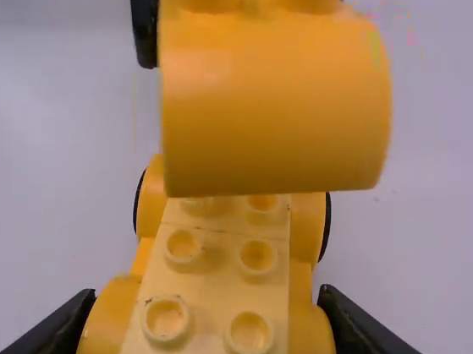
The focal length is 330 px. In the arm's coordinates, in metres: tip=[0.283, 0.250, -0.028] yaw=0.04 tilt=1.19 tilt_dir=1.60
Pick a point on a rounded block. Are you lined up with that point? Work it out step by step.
Rounded block: pixel (272, 105)
Spot straight below the gripper: (207, 306)
Offset right in the picture ~ 0.008 m
Offset up in the picture ~ 0.002 m
Picture right, in the arm's axes = (cos(yaw), sin(yaw)) = (cos(0.04), sin(0.04)) = (0.999, 0.040)
Picture up, in the arm's axes = (-sin(yaw), cos(yaw)) = (-0.040, 0.999)
Move = offset right * picture right + offset up * picture up = 0.008 * (0.999, 0.040) + 0.002 * (-0.040, 0.999) = (0.008, 0.002) m
Target = tip + move = (0.283, 0.250) + (0.008, 0.002) = (0.291, 0.252) m
Distance to move = sqrt(0.008**2 + 0.002**2) = 0.008 m
Lined up (within 0.02 m)? 0.008 < 0.02, so yes
